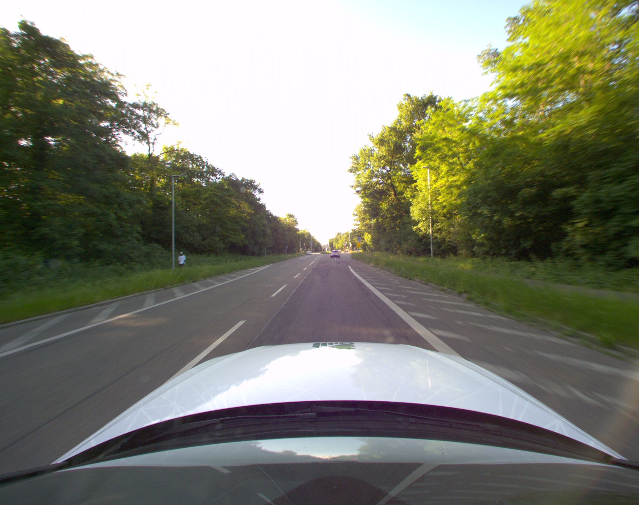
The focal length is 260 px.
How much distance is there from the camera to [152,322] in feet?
20.6

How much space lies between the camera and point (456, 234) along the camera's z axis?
62.9ft

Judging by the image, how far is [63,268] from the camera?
1519 cm

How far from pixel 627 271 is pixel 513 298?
517 centimetres

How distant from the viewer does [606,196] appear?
7201mm

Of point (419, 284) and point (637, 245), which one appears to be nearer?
point (637, 245)

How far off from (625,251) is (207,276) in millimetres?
20530

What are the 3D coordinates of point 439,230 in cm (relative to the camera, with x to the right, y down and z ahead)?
(1043, -188, 2167)

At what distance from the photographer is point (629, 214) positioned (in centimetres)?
733

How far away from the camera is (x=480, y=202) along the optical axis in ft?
38.2

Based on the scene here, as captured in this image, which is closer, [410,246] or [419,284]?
[419,284]

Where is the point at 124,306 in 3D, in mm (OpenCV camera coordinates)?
(-6738, 1830, 9212)

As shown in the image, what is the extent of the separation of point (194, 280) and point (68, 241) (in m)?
7.73

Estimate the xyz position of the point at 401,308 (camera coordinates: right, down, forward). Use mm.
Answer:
(2200, 1479, 6756)

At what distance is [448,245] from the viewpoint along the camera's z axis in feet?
77.5

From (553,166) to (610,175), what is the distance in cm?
170

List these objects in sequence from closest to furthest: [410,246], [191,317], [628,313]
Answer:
1. [628,313]
2. [191,317]
3. [410,246]

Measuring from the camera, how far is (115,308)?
9111 millimetres

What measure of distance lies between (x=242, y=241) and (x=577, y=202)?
4406 centimetres

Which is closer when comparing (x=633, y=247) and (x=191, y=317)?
(x=191, y=317)

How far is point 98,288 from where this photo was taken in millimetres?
10111

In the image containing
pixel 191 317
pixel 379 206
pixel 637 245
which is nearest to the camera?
pixel 191 317

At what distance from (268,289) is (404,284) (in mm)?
6082
